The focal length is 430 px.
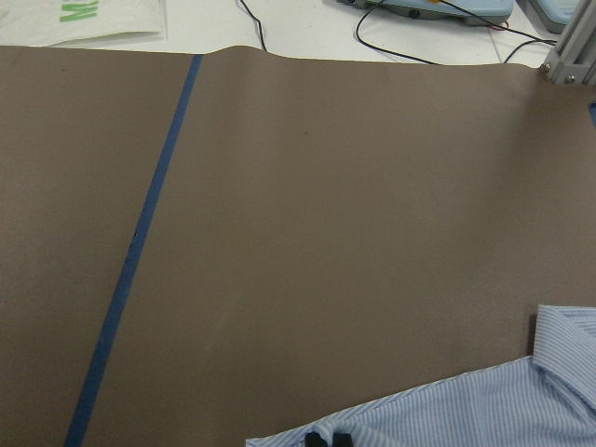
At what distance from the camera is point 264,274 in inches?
12.11

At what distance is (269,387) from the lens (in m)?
0.26

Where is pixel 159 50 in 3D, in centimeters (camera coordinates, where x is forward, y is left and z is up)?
(65.2, 20.9, 26.4)

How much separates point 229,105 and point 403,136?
16.7cm

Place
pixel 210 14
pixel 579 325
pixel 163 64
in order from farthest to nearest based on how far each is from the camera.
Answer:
pixel 210 14, pixel 163 64, pixel 579 325

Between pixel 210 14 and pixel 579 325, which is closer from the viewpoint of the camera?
pixel 579 325

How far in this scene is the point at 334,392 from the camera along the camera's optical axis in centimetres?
26.1

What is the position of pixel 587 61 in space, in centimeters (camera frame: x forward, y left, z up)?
(41.9, -28.1, 16.0)

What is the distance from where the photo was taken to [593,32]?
39.7 centimetres

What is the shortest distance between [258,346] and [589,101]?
1.323 ft

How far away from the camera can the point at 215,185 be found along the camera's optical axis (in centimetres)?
35.6

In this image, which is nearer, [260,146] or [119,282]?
[119,282]

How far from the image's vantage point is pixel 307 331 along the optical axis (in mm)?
284

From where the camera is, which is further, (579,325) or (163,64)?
(163,64)

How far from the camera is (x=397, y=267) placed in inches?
12.33

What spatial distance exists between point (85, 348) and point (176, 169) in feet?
0.52

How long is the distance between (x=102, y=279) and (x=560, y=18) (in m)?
0.76

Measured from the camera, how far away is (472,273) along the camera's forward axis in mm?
312

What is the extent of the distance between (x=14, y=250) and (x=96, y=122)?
0.14 metres

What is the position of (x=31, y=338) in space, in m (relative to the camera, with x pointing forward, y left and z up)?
(0.277, 0.171, -0.072)

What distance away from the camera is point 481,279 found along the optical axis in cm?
30.9

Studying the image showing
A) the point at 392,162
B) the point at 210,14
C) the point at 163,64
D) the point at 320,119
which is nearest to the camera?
the point at 392,162

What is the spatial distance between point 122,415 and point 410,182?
268 millimetres
